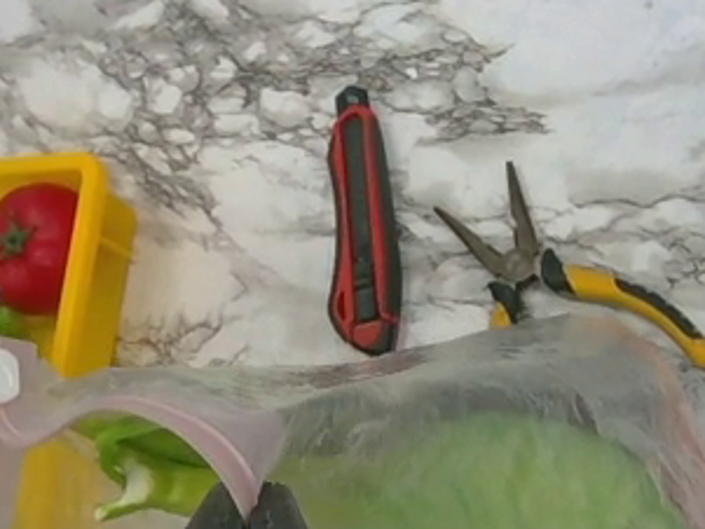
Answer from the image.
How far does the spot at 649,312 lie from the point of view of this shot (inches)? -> Roughly 17.6 inches from the viewpoint.
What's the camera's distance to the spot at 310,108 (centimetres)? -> Its depth is about 57.5 centimetres.
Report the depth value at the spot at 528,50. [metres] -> 0.530 metres from the camera.
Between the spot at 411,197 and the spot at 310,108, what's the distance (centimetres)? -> roughly 9.4 centimetres
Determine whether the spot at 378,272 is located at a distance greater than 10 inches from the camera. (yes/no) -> Yes.
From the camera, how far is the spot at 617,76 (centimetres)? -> Around 50.5 centimetres.
